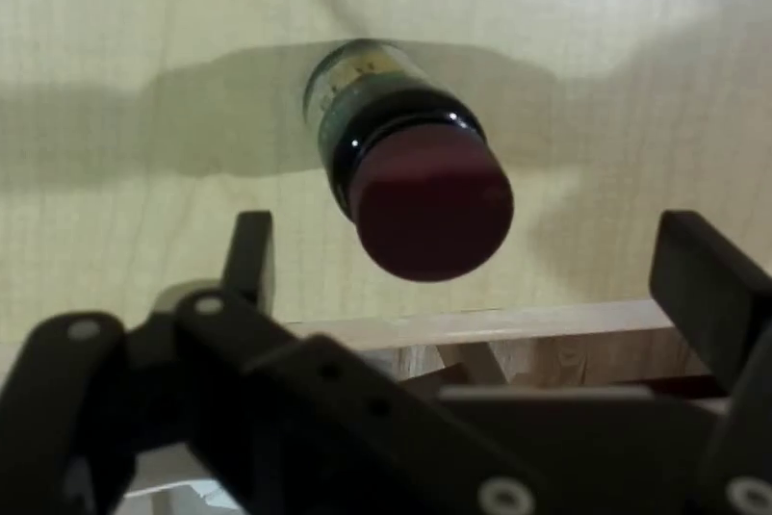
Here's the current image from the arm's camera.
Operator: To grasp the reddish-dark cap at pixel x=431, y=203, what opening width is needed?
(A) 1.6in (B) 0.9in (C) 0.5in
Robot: A
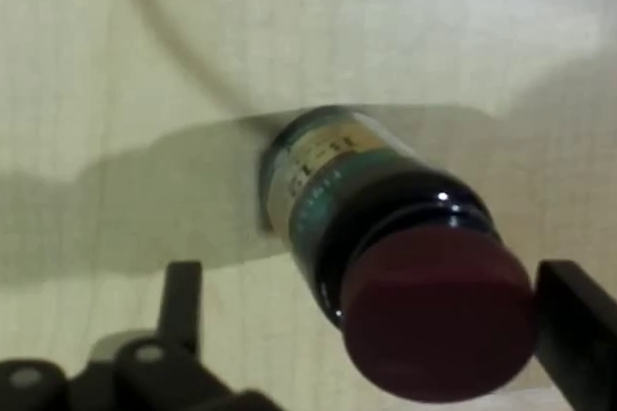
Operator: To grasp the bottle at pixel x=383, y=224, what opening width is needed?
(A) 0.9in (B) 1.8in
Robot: B
